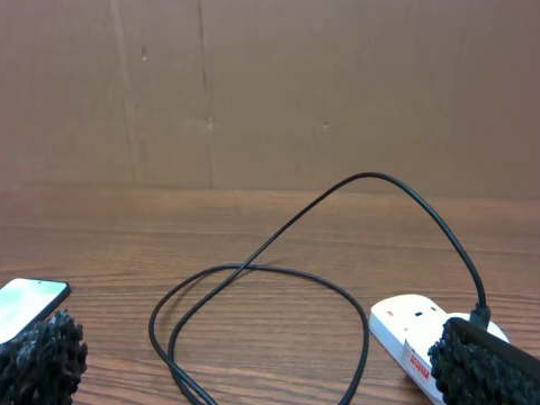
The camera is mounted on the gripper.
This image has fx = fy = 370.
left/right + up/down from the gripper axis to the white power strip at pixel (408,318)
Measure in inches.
4.9 in right, then 6.1 in down
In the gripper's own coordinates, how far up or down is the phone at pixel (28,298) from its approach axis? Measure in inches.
7.0 in down
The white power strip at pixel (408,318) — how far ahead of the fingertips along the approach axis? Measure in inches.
6.9 in
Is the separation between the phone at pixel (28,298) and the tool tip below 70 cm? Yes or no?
yes
